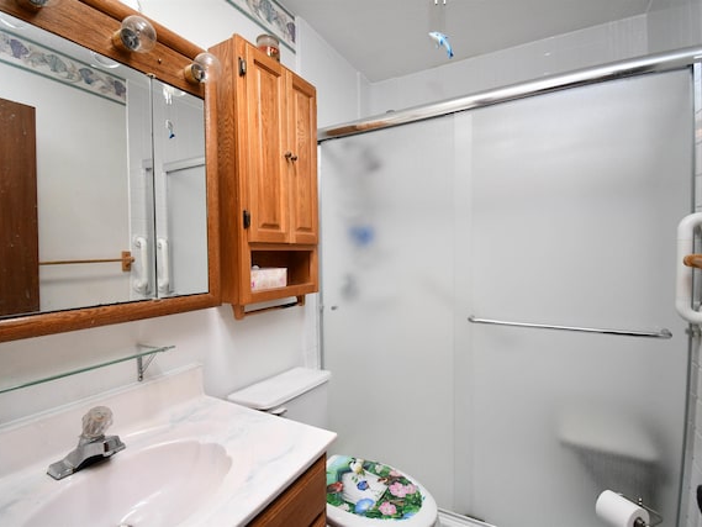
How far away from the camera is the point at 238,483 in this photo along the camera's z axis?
675mm

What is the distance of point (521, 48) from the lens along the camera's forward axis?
1937 millimetres

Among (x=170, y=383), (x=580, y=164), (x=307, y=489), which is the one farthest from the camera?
(x=580, y=164)

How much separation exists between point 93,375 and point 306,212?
90 cm

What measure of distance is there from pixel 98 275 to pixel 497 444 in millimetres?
1626

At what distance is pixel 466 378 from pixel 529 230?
0.71m

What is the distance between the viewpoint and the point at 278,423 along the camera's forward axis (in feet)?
2.99

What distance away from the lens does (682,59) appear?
104 centimetres

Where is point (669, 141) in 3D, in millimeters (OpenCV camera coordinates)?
(1099, -423, 1130)

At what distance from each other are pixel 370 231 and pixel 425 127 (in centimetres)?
55

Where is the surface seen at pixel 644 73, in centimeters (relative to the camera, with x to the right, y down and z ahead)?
(100, -65, 111)

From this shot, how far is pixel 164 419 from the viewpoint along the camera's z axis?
95 cm

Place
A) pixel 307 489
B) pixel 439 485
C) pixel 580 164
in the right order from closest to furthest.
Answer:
pixel 307 489 → pixel 580 164 → pixel 439 485

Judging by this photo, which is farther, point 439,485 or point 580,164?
point 439,485

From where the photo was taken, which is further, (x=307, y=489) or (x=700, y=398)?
(x=700, y=398)

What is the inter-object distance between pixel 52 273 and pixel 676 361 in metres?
1.91

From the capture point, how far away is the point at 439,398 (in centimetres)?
154

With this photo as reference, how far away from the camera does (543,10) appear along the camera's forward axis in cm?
165

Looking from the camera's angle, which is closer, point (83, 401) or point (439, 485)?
point (83, 401)

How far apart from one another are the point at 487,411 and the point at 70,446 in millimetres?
1470

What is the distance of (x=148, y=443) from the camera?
2.73 feet

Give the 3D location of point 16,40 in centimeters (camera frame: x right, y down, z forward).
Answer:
(-76, -51, 72)

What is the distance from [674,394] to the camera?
115 centimetres
